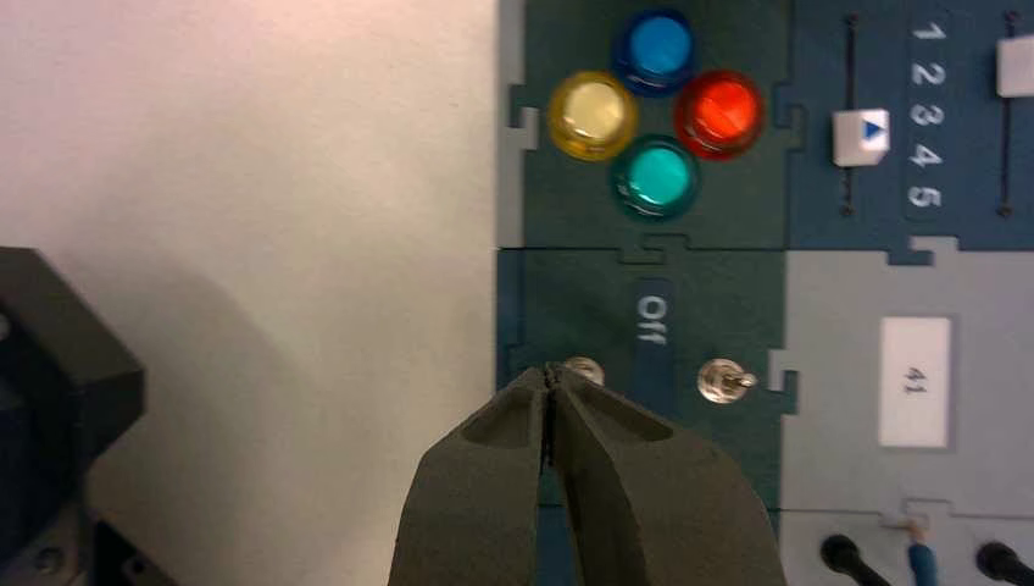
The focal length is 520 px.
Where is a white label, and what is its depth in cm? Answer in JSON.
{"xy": [913, 336], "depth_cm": 19.4}
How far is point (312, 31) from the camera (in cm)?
28.9
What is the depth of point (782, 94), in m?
0.194
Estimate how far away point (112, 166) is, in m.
0.296
